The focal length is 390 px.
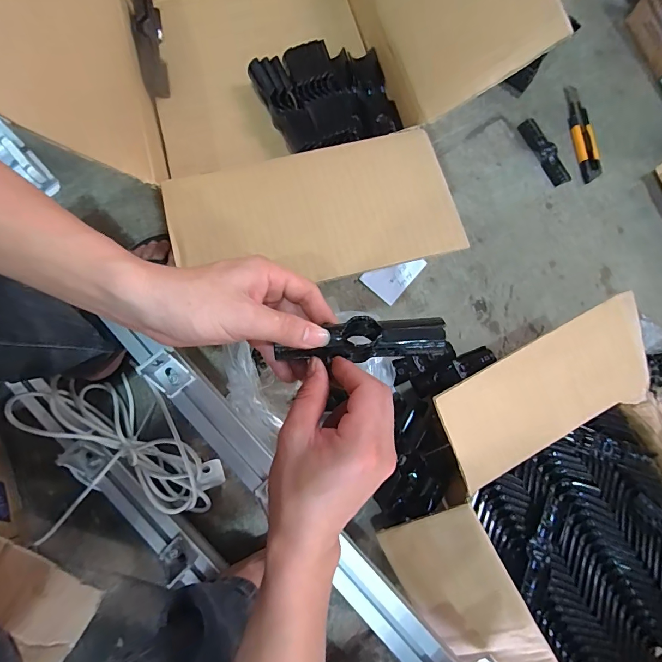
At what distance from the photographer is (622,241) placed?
0.678 metres

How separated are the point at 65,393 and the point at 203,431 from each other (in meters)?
0.251

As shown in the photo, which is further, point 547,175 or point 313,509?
point 547,175

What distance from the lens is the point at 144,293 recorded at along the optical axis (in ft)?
0.808

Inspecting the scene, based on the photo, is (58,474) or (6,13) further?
(58,474)

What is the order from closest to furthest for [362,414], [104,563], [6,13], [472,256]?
[362,414] → [6,13] → [104,563] → [472,256]

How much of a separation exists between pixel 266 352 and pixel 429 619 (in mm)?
411

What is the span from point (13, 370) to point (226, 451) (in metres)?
0.217

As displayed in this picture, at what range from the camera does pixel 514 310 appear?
64.4 centimetres

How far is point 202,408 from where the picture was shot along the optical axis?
1.491 ft

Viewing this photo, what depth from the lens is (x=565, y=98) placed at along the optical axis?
0.723m

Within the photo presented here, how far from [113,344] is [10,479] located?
0.884ft

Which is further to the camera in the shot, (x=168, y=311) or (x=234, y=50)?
(x=234, y=50)

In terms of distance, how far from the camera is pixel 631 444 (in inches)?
20.80

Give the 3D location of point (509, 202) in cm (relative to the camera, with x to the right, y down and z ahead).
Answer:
(31.4, -22.6, 69.2)

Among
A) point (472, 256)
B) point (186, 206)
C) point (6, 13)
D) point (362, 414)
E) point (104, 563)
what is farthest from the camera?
point (472, 256)

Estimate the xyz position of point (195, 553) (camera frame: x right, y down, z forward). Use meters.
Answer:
(-0.172, 0.283, 0.501)

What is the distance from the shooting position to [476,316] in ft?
2.108

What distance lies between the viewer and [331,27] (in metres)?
0.573

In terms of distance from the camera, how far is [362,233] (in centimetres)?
35.7

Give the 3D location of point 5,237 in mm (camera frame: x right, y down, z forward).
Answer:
(-190, -54, 230)

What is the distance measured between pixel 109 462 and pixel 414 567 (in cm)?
42.0

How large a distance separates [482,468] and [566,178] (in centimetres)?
55.0
